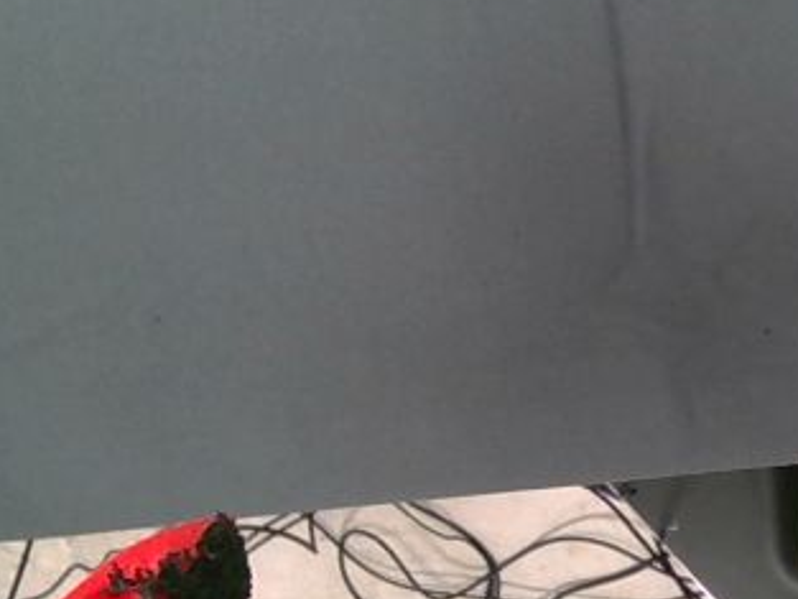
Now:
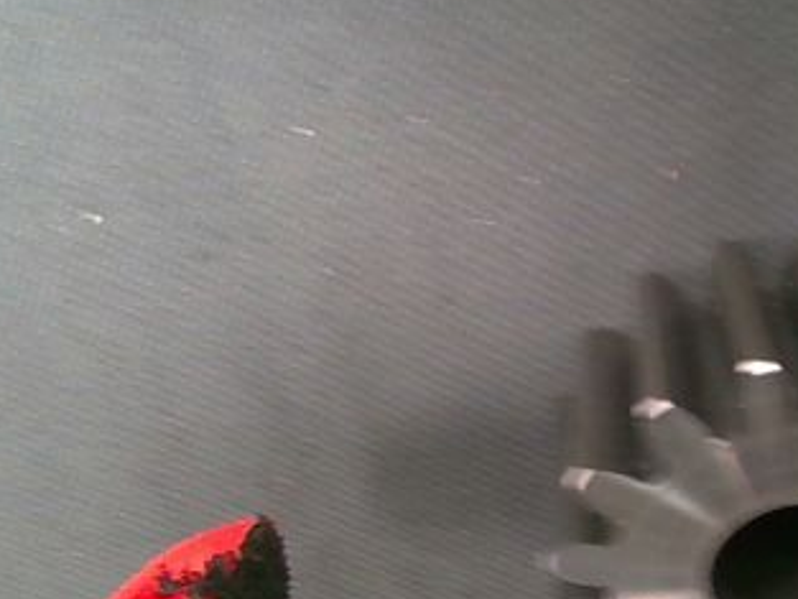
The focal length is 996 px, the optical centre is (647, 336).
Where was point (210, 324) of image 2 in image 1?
out of view
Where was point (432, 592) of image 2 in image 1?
out of view
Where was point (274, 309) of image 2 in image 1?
out of view
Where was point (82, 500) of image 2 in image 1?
out of view
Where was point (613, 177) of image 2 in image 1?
out of view
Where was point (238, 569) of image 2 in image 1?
on the gripper
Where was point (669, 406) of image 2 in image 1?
out of view
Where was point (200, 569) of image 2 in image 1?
on the gripper
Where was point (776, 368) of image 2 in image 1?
out of view
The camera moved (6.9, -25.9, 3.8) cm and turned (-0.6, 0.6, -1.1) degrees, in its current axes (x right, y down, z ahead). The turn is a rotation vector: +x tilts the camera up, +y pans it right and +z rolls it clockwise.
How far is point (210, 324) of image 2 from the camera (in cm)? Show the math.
In image 1: out of view, so can't triangulate
Depth by eye: about 9.6 cm
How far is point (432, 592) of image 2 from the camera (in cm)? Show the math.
In image 1: out of view, so can't triangulate
Depth by eye: about 11.2 cm
